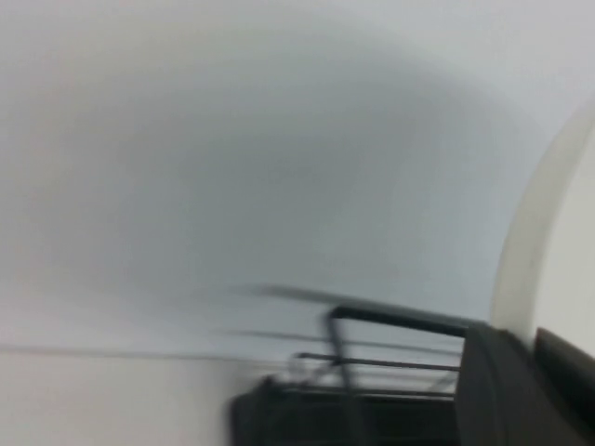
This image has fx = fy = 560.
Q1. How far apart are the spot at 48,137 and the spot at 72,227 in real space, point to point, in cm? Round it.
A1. 5cm

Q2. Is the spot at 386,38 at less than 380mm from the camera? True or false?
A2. true

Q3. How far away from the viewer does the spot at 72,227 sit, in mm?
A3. 282mm

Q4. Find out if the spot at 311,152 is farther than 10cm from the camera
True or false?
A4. true

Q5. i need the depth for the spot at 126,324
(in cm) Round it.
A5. 37cm

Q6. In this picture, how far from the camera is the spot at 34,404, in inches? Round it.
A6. 14in

